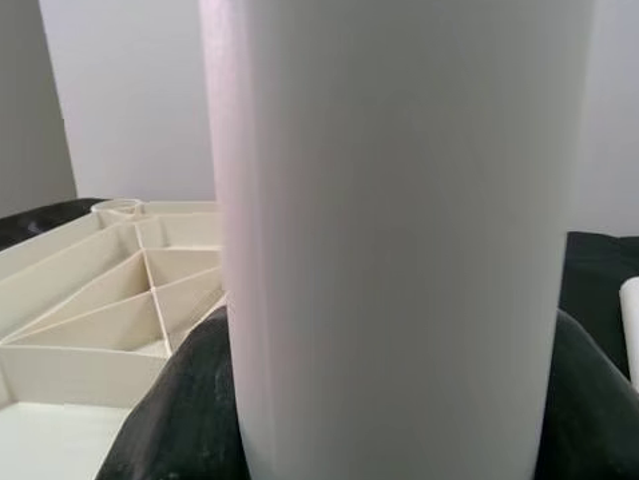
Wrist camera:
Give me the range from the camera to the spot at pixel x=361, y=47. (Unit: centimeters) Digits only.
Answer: 5.1
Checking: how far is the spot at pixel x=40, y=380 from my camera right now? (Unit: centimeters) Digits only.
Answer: 28.8
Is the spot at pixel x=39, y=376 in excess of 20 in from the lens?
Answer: no
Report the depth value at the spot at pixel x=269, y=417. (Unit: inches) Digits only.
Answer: 2.2
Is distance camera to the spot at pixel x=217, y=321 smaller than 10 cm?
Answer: yes
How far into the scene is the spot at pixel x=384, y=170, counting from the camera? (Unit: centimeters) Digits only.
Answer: 5.4
